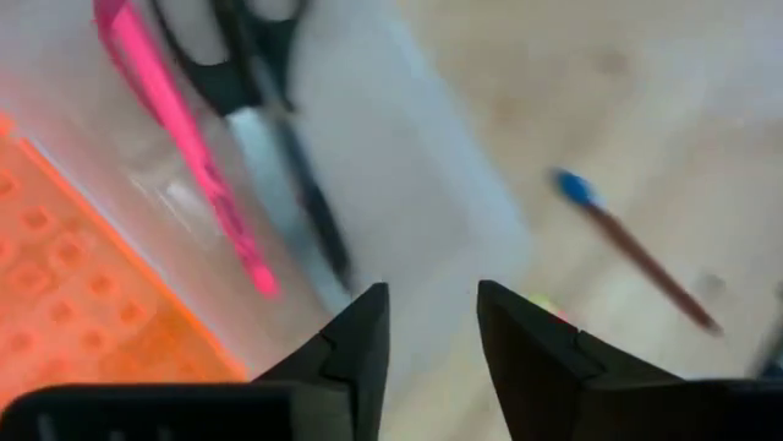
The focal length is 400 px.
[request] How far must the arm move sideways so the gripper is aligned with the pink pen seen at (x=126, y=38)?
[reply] left 0.123 m
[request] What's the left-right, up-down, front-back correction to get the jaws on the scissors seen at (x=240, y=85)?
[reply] left 0.083 m, then up 0.054 m, then forward 0.098 m
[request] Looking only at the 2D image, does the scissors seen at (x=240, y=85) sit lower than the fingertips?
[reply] no
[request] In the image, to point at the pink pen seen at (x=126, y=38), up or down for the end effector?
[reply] up
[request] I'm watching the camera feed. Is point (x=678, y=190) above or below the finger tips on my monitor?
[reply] above
